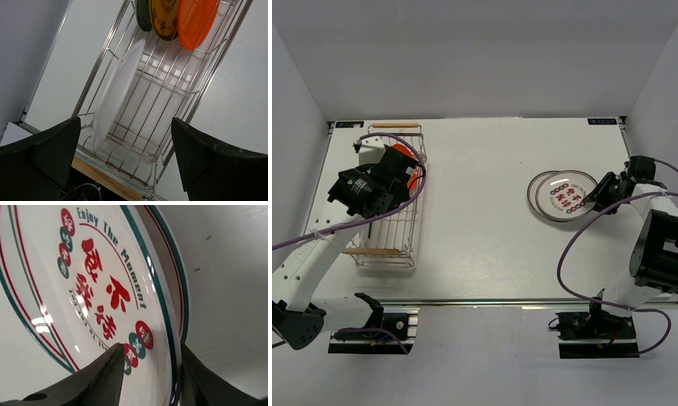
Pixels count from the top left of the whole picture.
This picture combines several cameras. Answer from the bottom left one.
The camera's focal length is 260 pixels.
(1) Of the surface at (x=32, y=252) and the top plate at pixel (x=93, y=290), which is a longer way from the camera?
Solution: When the surface at (x=32, y=252) and the top plate at pixel (x=93, y=290) are compared by camera distance, the farther is the surface at (x=32, y=252).
(2) Need depth of the surface at (x=254, y=246) from the camera. Give it in mm.
Solution: The z-distance from the camera to the surface at (x=254, y=246) is 142 millimetres.
(3) What is the direct line distance between the surface at (x=189, y=309) and the top plate at pixel (x=93, y=290), in mm?
Solution: The 3D distance between the surface at (x=189, y=309) and the top plate at pixel (x=93, y=290) comes to 69 millimetres.
